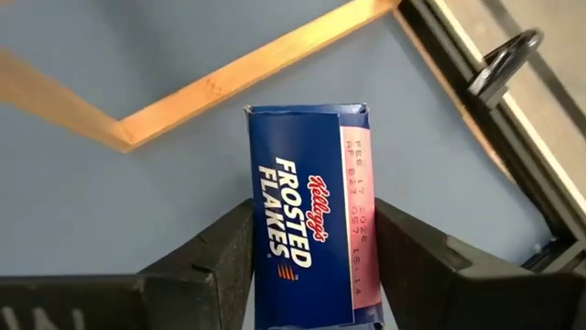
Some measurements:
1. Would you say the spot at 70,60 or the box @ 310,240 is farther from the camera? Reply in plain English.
As for the spot at 70,60 and the box @ 310,240, the farther away is the spot at 70,60.
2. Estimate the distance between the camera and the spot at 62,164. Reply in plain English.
The depth of the spot at 62,164 is 210 millimetres.
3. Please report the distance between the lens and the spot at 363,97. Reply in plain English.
From the viewpoint of this photo, the spot at 363,97 is 244 millimetres away.
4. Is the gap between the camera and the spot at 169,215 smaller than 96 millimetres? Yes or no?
no
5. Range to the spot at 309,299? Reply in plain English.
In camera coordinates, the spot at 309,299 has a depth of 88 millimetres.
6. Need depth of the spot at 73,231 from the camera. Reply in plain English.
The depth of the spot at 73,231 is 204 millimetres.
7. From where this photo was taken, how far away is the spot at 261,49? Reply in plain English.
The camera's distance to the spot at 261,49 comes out to 231 millimetres.
